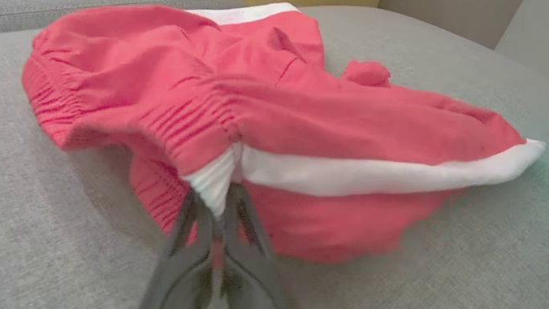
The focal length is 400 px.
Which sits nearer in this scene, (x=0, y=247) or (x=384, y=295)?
(x=0, y=247)

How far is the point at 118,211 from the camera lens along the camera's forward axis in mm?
166

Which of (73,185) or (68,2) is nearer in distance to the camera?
(73,185)

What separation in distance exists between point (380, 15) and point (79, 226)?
0.532 meters

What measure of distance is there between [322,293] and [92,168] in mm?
120

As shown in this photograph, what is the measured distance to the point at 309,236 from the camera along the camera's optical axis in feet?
0.459

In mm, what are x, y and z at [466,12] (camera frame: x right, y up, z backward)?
(370, 275, -827)

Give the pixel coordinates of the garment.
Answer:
[265, 108]

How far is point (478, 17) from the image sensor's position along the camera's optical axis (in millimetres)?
835

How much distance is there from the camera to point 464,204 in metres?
0.243

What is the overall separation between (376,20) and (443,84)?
191mm

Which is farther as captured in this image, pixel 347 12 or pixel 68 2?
pixel 347 12

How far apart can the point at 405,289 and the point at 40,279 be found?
15.2 cm

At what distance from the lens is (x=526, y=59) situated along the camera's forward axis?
0.978 metres

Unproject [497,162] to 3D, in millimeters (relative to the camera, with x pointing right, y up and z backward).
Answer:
(127, -5, -244)

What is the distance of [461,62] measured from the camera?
1.521 ft

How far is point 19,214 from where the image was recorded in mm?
150

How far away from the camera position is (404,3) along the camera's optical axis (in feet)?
2.898
